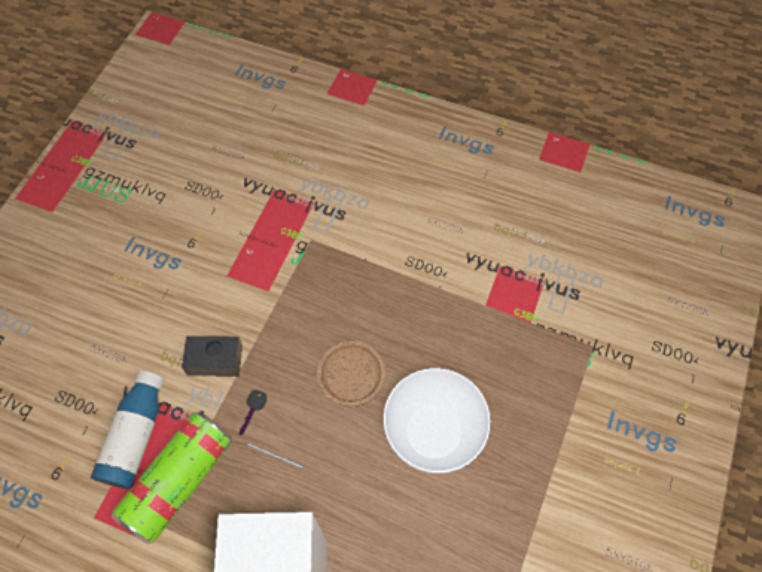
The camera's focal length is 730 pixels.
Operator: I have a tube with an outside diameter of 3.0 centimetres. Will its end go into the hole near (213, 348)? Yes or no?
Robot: no
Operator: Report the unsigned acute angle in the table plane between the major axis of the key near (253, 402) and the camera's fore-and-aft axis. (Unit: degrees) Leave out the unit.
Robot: 22
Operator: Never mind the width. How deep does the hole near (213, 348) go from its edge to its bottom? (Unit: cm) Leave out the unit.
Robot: 1.0
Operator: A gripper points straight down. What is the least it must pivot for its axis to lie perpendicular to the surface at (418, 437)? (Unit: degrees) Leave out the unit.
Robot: 0
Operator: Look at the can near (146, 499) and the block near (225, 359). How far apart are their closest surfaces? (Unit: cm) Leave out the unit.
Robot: 5.2
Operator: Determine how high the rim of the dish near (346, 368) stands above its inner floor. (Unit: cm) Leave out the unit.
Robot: 1.3
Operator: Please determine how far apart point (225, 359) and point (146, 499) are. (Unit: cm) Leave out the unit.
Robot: 17.1
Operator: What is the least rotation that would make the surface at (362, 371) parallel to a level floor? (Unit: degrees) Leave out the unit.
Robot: 0
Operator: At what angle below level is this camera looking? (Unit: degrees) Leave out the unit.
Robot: 64
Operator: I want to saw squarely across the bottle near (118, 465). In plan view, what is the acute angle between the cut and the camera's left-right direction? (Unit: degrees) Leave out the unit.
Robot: 13
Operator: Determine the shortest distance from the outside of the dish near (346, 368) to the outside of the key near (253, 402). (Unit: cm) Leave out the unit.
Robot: 6.1
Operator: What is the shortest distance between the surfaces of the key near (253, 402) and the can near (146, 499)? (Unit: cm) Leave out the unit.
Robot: 1.2
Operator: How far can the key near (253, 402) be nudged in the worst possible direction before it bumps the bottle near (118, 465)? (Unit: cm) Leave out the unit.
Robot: 9.2
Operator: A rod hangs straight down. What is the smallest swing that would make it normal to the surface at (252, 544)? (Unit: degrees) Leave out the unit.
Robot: 0
